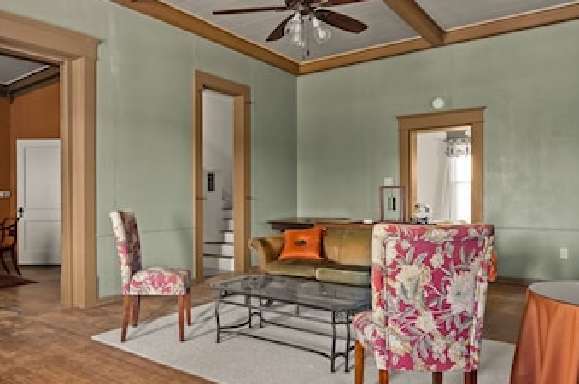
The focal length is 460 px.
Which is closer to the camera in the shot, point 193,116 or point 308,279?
point 308,279

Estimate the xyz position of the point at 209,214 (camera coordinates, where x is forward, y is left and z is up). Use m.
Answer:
(8.12, 1.47, -0.41)

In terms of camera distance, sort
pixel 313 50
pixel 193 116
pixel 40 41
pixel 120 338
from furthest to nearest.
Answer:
1. pixel 313 50
2. pixel 193 116
3. pixel 40 41
4. pixel 120 338

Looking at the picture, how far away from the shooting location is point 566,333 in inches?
85.2

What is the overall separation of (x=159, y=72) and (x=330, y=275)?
2994mm

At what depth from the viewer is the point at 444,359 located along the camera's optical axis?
2.02 m

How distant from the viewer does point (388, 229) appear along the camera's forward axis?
1.99 meters

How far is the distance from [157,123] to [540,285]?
4.05 metres

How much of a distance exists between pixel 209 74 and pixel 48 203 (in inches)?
144

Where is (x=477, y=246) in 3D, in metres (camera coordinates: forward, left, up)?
(2.02, -0.78, -0.24)

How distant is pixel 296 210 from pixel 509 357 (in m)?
4.70

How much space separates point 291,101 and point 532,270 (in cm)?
422

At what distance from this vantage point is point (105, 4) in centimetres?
464

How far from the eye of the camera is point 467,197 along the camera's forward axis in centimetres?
985

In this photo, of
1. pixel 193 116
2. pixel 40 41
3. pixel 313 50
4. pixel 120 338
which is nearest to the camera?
pixel 120 338

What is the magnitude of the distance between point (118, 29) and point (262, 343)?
11.6 feet

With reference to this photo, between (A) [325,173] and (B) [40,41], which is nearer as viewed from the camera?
(B) [40,41]

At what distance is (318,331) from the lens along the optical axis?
365 centimetres

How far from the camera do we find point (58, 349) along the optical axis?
315 cm

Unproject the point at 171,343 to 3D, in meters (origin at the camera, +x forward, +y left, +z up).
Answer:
(3.32, 0.90, -1.15)

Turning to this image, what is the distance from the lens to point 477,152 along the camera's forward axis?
6346 mm

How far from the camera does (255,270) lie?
21.8ft

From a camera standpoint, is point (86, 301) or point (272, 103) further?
point (272, 103)
